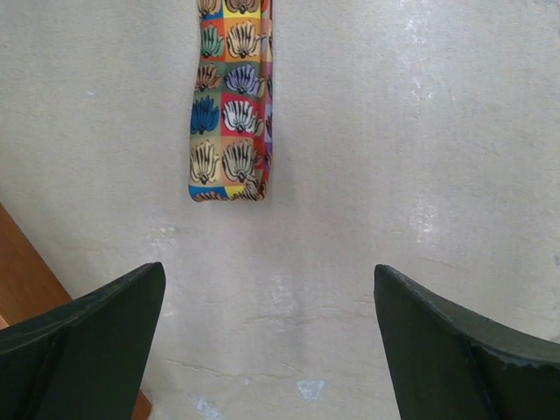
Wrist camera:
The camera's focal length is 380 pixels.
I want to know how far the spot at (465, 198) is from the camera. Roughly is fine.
22 cm
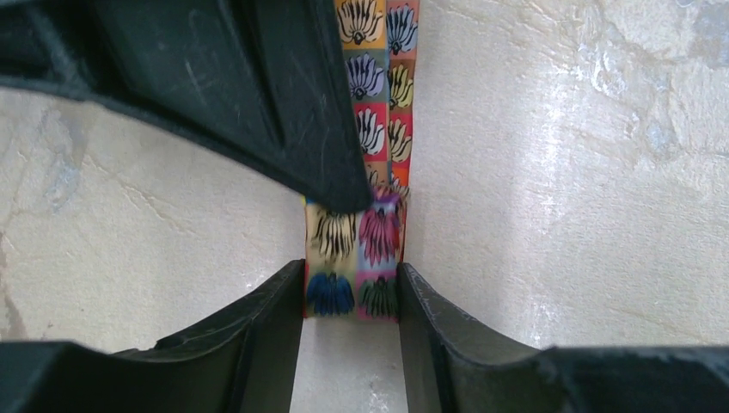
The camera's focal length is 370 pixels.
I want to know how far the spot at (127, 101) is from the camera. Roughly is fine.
9 cm
